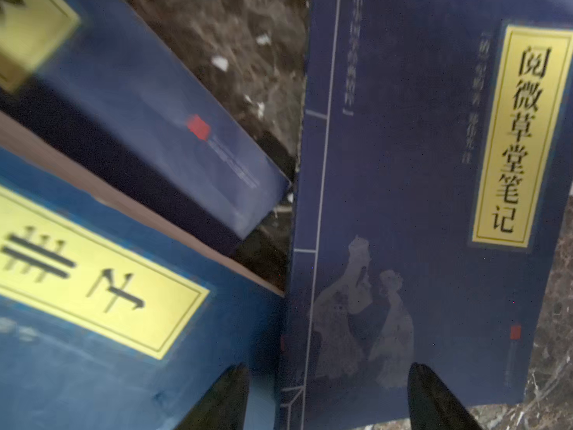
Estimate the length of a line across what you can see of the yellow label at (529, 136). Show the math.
True size ≈ 3.1 cm
Edge pixels: (488, 129), (552, 140)
Apparent size = √((552 − 488)² + (140 − 129)²) = 65 px
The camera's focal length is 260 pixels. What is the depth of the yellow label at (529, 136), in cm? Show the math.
Depth = focal length × true size / apparent size = 260 × 3.1 / 65 = 12.4 cm
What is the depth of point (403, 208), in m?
0.113
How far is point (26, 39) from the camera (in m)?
0.076
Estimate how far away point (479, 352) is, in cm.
13.0
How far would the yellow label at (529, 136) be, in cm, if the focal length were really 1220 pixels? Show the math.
Depth = focal length × true size / apparent size = 1220 × 3.1 / 65 = 58.2 cm
